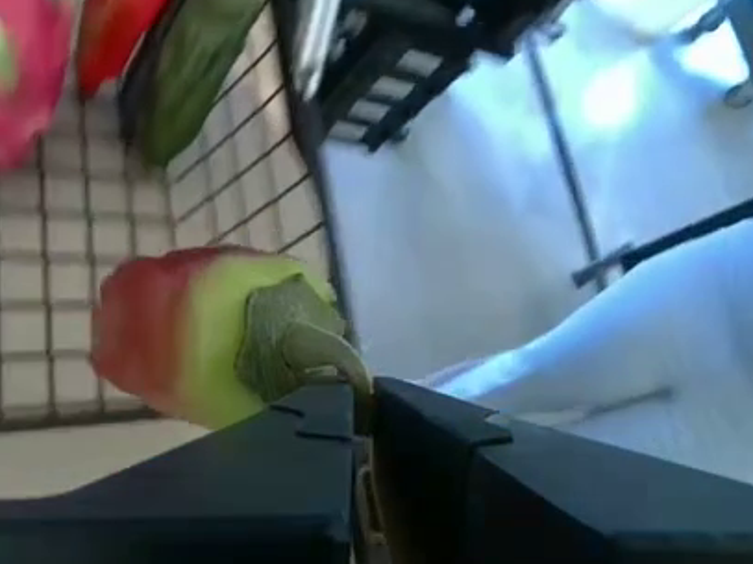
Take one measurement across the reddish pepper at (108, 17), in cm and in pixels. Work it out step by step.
Actual span ≈ 3.7 cm
Opposite edges: (85, 4), (142, 36)
Span in the image = sqrt((142 - 85)^2 + (36 - 4)^2) = 65 px
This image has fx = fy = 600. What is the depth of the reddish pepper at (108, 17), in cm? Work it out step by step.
Distance from the camera = focal length * actual span / span in the image = 600 * 3.7 / 65 = 34.2 cm
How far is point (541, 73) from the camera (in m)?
2.16
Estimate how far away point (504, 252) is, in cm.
173.9
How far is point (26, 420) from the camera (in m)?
0.31
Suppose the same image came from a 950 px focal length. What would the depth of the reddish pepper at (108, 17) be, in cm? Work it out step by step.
Distance from the camera = focal length * actual span / span in the image = 950 * 3.7 / 65 = 54.1 cm
